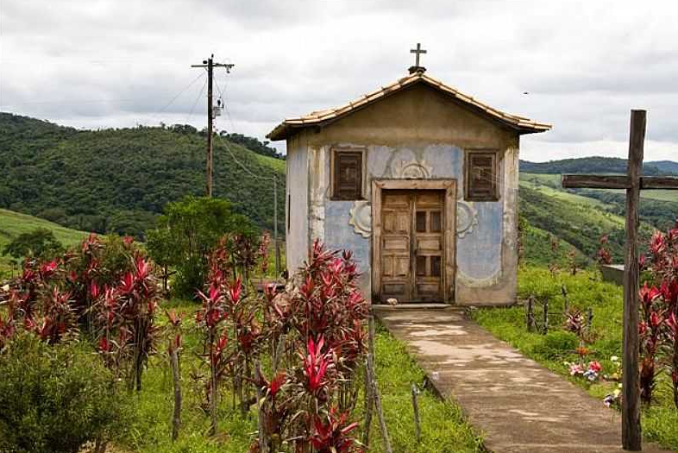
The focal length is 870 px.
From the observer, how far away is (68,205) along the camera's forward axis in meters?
41.6

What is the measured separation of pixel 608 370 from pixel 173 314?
5195mm

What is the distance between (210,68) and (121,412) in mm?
19306

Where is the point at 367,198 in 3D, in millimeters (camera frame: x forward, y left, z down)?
(14584, -472, -464)

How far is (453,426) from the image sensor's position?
25.5 ft

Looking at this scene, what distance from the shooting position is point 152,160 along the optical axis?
45733mm

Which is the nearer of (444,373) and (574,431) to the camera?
(574,431)

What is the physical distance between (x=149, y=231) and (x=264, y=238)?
3.52 m

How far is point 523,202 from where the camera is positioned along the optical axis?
55.3 m

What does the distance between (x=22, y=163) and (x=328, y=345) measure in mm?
45194

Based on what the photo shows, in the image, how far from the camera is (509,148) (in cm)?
1491

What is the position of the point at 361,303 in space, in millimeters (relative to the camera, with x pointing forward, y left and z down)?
(8485, -224, 751)

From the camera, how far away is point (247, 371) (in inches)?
322

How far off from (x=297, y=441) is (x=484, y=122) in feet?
33.0

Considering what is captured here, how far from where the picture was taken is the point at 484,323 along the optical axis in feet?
44.8

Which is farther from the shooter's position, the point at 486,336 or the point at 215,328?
the point at 486,336

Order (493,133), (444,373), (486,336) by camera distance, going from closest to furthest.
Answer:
(444,373), (486,336), (493,133)

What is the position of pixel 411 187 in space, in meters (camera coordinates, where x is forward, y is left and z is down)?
(14.64, -1.23, -0.66)

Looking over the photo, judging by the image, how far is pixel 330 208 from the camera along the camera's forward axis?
14.5 m

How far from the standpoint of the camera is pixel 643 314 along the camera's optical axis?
9.25m

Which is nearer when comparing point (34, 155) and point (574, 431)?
point (574, 431)

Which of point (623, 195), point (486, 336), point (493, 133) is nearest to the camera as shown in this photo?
point (486, 336)

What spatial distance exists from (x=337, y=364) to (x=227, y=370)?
230cm
